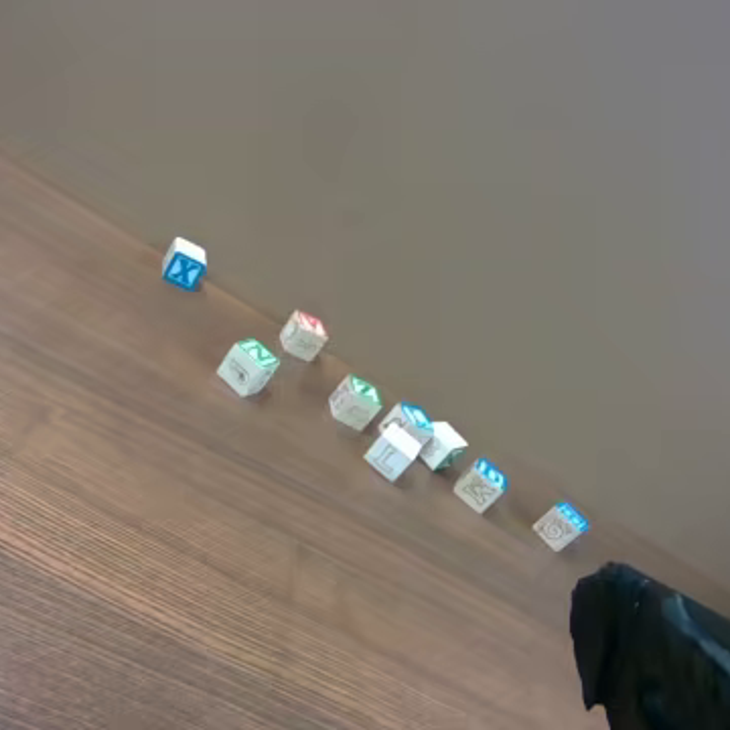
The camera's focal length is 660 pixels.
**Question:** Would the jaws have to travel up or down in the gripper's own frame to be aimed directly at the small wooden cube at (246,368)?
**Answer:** To aim directly at the small wooden cube at (246,368), the end effector must shift, in its own frame, down.

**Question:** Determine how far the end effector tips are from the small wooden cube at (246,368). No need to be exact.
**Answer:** Straight-line range from the fingertips to the small wooden cube at (246,368): 39 cm.

